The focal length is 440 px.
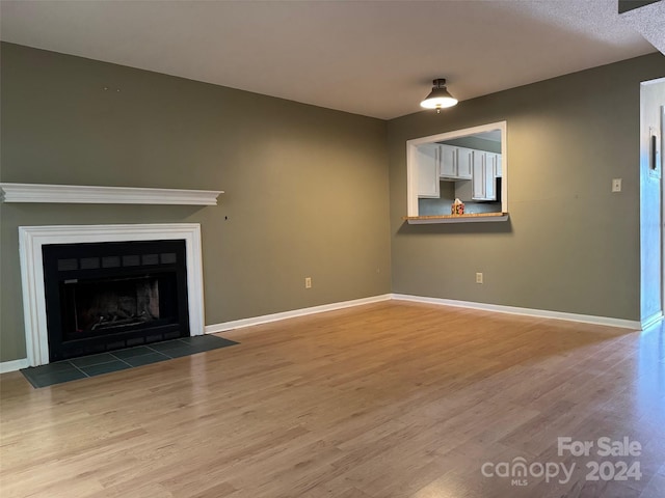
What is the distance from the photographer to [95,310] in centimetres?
386

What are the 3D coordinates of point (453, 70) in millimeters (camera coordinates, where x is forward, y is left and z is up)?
(4113, -1129, 1672)

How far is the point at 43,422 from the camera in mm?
2398

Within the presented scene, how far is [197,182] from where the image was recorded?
14.1ft

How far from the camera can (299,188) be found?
16.8ft

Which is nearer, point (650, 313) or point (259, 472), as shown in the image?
point (259, 472)

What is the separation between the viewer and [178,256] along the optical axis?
13.6ft

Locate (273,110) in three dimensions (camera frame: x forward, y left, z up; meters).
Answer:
(4.84, 0.64, 1.52)

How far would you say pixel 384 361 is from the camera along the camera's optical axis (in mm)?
3289

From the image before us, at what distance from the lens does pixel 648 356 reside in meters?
3.26

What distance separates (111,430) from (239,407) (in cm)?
66

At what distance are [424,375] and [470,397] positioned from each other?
1.47 feet

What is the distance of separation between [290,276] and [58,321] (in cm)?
229

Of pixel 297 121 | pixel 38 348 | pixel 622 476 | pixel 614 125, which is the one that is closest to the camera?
pixel 622 476

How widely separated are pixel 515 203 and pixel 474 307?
51.5 inches

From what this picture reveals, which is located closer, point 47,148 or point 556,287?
point 47,148

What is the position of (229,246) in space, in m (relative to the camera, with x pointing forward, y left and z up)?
(4.50, 1.05, 0.03)

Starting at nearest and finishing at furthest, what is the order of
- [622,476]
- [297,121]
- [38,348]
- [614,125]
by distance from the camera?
[622,476] < [38,348] < [614,125] < [297,121]

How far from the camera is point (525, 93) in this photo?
4688 mm

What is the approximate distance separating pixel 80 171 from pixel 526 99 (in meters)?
4.37

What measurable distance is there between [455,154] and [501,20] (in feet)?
10.7

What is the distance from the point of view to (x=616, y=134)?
13.4 ft
